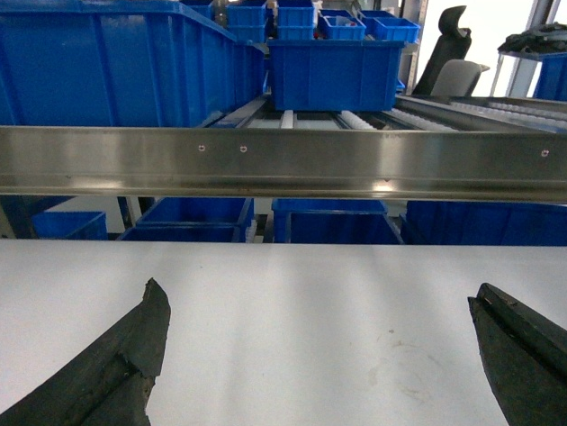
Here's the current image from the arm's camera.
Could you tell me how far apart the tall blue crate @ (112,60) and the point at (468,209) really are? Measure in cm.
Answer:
distance from the tall blue crate @ (112,60) to the point at (468,209) is roughly 77.6 centimetres
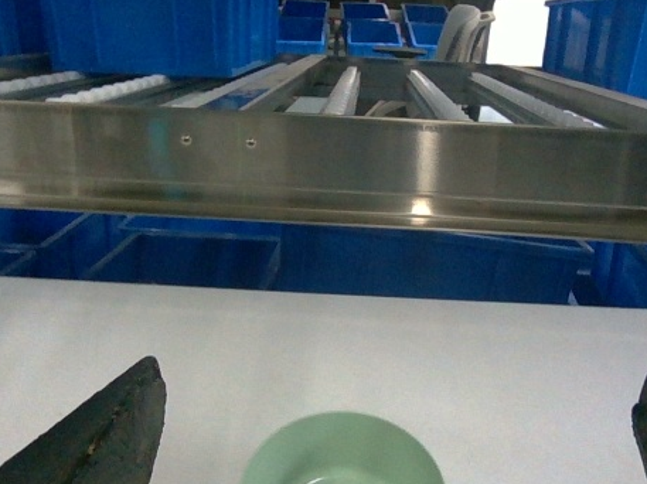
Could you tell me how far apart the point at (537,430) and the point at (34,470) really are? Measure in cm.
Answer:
distance from the point at (537,430) to the point at (34,470) is roughly 40.9 centimetres
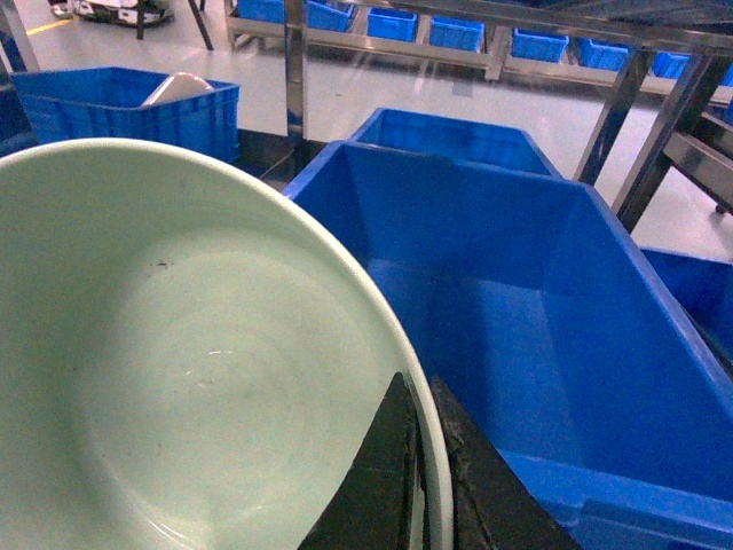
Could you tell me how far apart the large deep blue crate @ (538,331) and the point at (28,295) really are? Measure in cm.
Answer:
distance from the large deep blue crate @ (538,331) to the point at (28,295) is roughly 58.1 centimetres
